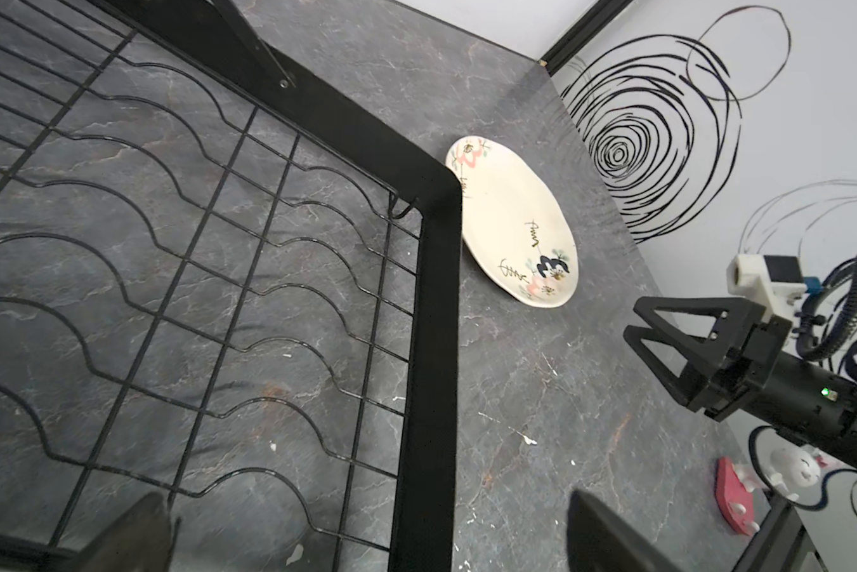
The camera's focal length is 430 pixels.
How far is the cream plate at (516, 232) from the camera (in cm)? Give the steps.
Physical size ~ 19.8 cm
Edge pixels: (465, 138), (557, 306)
Apparent size = sqrt((557 - 465)**2 + (306 - 138)**2) = 192 px
Depth = focal length * physical size / apparent size = 430 * 19.8 / 192 = 44.3 cm
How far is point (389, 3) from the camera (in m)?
0.555
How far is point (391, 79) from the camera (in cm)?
48.3
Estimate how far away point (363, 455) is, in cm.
27.6
